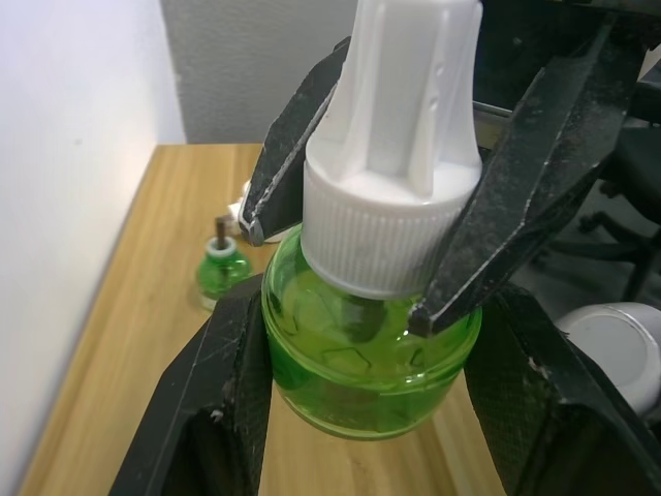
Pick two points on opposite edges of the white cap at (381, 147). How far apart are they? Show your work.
Actual size ≈ 2.4 cm
Endpoints: (307, 145), (477, 151)
Size in the image = sqrt((477 - 307)^2 + (151 - 145)^2) = 170 px
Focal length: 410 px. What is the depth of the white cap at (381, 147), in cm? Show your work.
Depth = focal length * actual size / size in the image = 410 * 2.4 / 170 = 5.8 cm
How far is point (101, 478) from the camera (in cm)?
21.9
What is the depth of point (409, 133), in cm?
5.3
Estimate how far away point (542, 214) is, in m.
0.060
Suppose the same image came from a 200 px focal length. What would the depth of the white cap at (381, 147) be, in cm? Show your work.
Depth = focal length * actual size / size in the image = 200 * 2.4 / 170 = 2.8 cm
